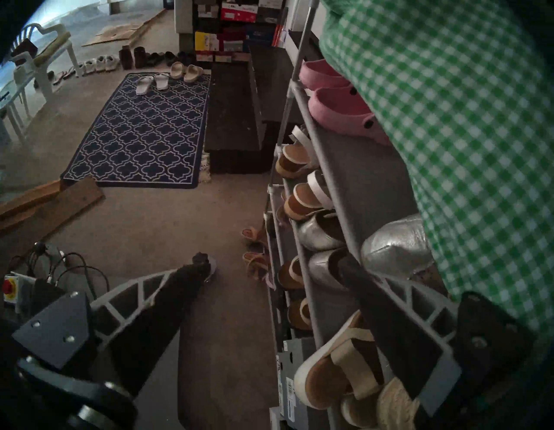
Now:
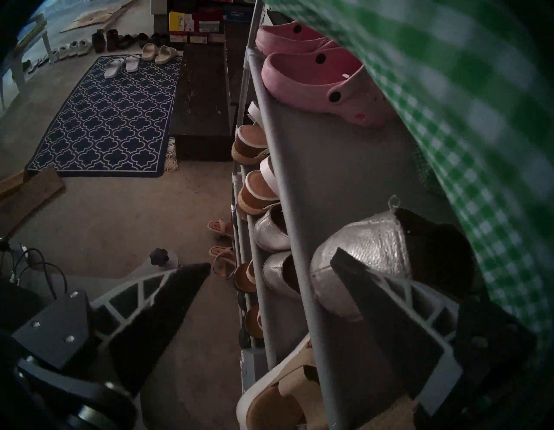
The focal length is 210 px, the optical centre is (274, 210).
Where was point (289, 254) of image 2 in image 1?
[334, 251]
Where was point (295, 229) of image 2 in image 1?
[348, 225]
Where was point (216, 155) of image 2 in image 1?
[245, 168]
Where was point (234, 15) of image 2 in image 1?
[256, 35]
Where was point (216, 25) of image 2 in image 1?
[239, 44]
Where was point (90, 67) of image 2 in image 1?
[120, 83]
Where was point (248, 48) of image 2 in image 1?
[292, 80]
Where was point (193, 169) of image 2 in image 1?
[225, 181]
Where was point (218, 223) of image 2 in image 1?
[250, 230]
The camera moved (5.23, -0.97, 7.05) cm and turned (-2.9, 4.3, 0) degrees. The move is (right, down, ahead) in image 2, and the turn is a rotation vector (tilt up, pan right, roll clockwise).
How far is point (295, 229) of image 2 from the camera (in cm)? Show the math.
In image 1: (348, 225)
Lens distortion: small
Corrected for the turn = (348, 225) rotated by (2.9, -4.3, 0) degrees = (331, 214)
Disparity in x = 331 - 295 = 36 px
Pixels from centre = 331 - 274 = 57 px
Depth = (focal length × move right - pixels from centre × move ahead) / disparity = (210 × 5.23 - 57 × 7.05) / 36 = (1098.3 - 401.85) / 36 = 696.45 / 36 = 19.3 cm
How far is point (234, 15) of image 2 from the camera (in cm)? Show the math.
In image 1: (256, 35)
Lens distortion: too large to triangulate
Estimated depth ≈ 142.1 cm
